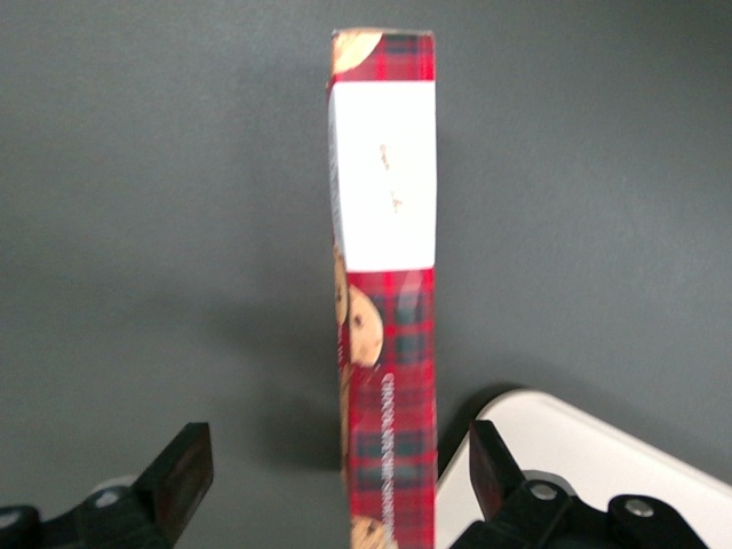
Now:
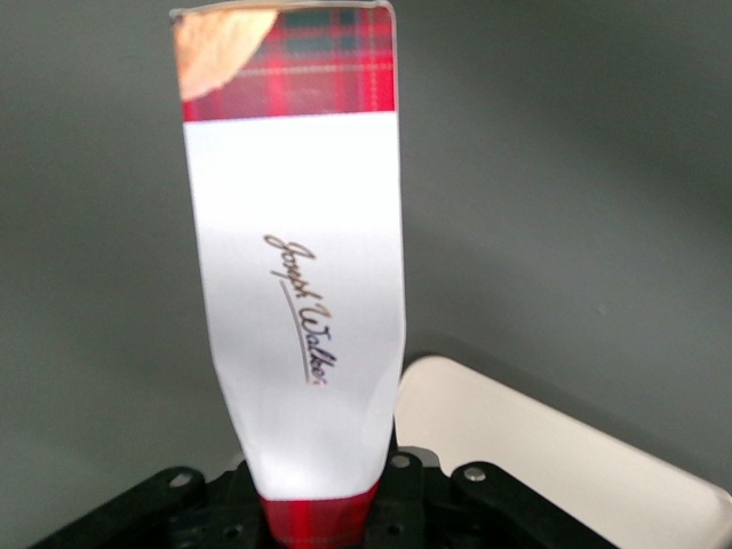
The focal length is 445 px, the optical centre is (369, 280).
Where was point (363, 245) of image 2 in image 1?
moved
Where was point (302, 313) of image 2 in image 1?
moved
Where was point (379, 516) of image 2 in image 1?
on the gripper
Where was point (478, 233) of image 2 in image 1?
[581, 186]
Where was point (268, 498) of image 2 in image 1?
moved
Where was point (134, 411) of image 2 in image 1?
[41, 478]
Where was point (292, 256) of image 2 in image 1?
moved
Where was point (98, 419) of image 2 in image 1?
out of view
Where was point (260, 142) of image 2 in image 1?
moved
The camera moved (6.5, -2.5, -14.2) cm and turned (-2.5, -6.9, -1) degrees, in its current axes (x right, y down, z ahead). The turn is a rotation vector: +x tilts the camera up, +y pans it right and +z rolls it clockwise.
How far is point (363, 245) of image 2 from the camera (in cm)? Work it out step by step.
In image 1: it moved, so can't triangulate
Estimated depth ≈ 8.1 cm
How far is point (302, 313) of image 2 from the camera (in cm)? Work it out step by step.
In image 1: it moved, so can't triangulate
Estimated depth ≈ 8.4 cm
